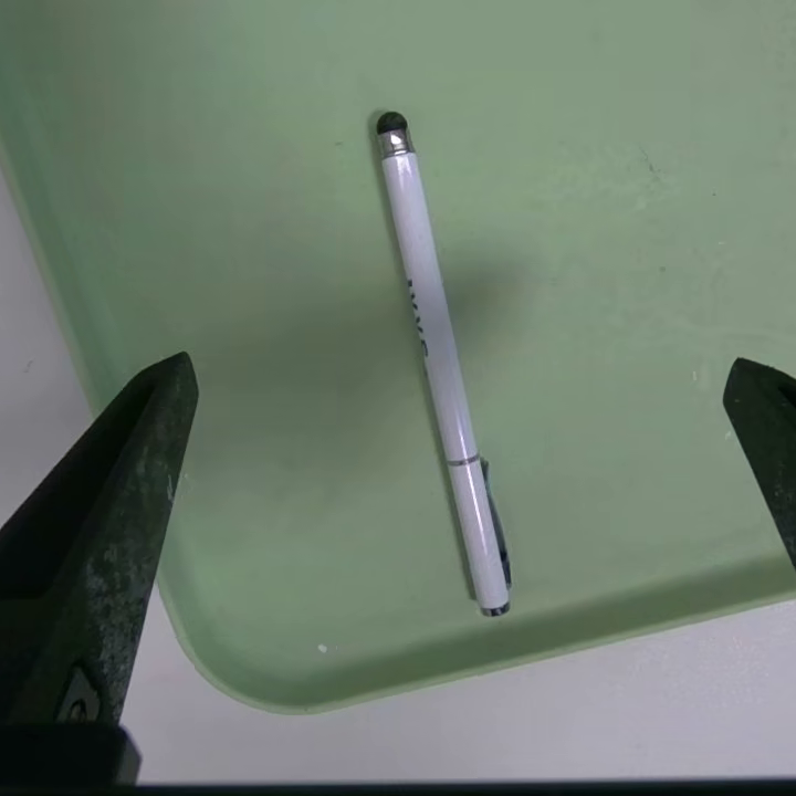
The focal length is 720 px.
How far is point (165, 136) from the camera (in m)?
0.19
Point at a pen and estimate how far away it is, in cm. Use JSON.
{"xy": [439, 322], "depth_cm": 19.2}
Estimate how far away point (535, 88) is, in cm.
18.2
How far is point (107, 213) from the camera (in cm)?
19.0
